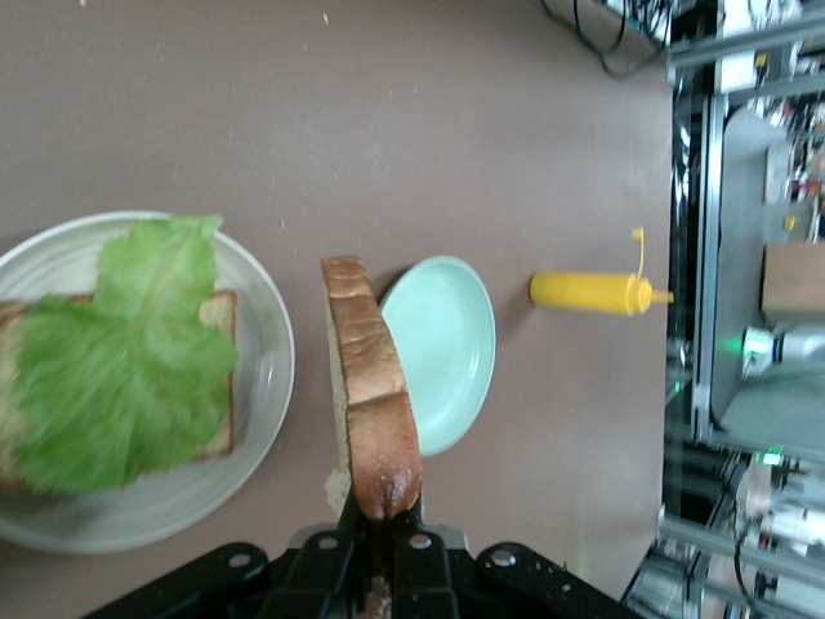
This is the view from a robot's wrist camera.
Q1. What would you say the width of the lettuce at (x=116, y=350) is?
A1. roughly 121 mm

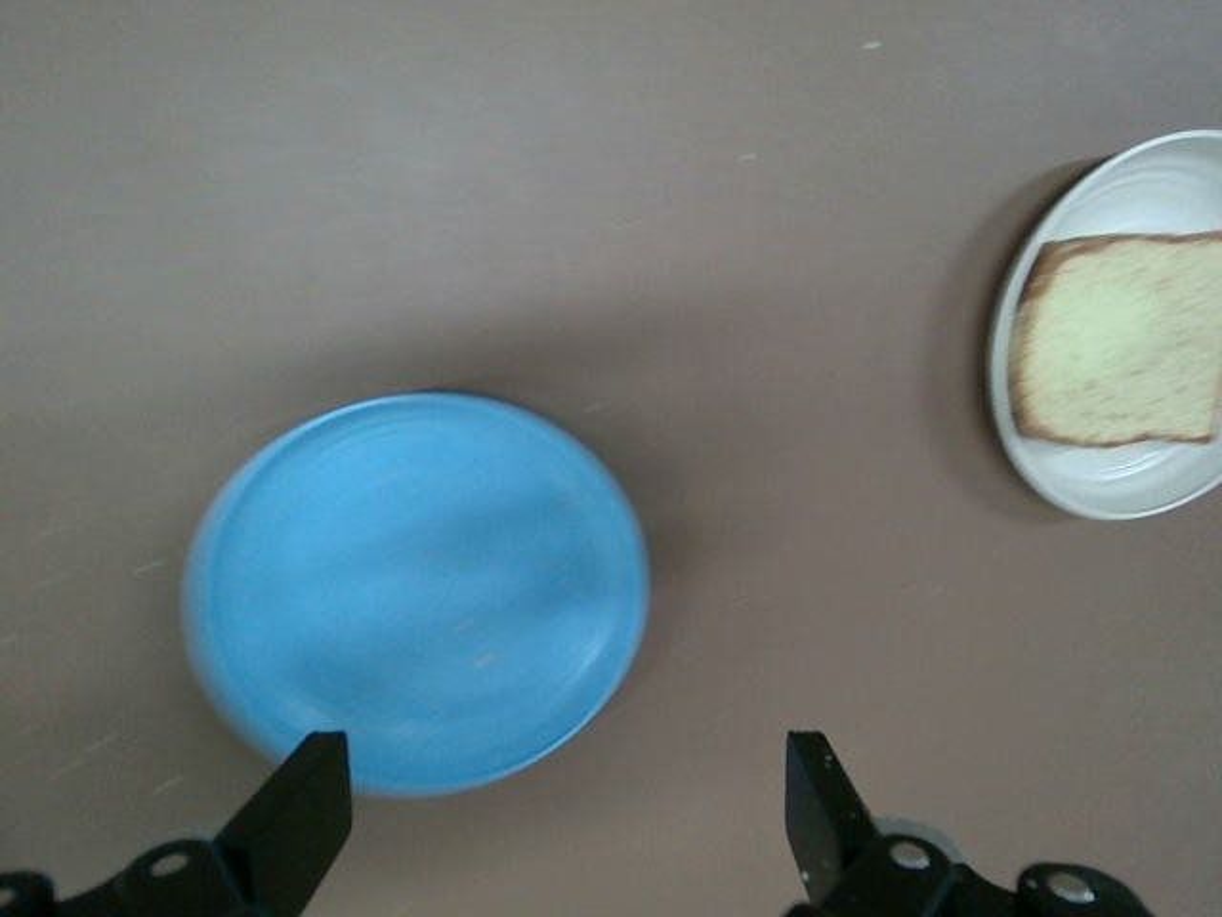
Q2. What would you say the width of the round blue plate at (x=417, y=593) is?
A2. roughly 219 mm

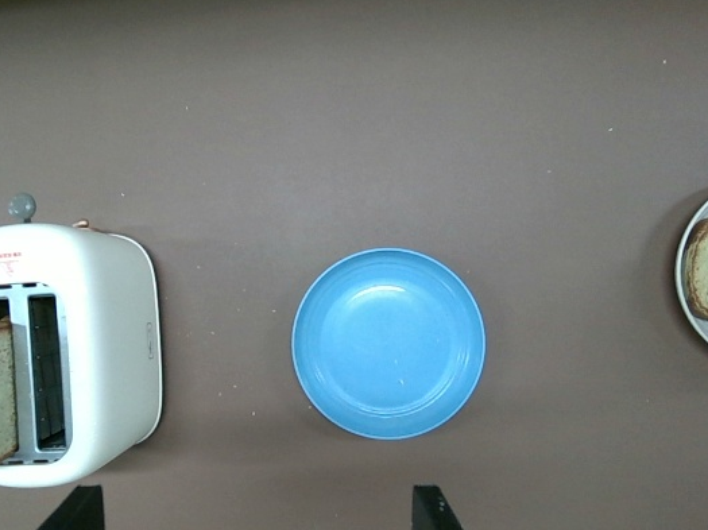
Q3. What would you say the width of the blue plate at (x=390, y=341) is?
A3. roughly 200 mm

